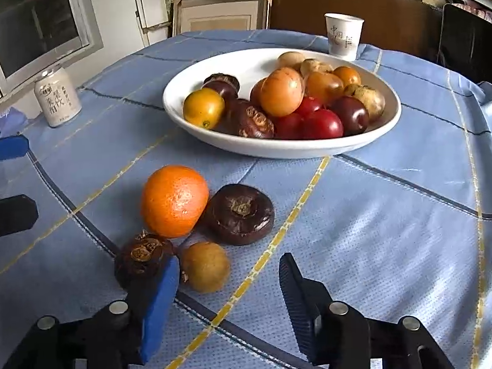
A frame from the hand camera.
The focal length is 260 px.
<question>What gripper opening do I need for the orange at [174, 199]?</question>
<answer>approximately 39 mm</answer>
<question>How far away from the viewer does the white bowl at [252, 64] sit?</question>
<answer>approximately 339 mm</answer>
<question>Between the paper cup at [344, 29] and the white bowl at [252, 64], how far is it?</question>
<answer>approximately 195 mm</answer>
<question>How do the orange at [174, 199] and the paper cup at [344, 29] compare, which is closer to the camera?</question>
<answer>the orange</answer>
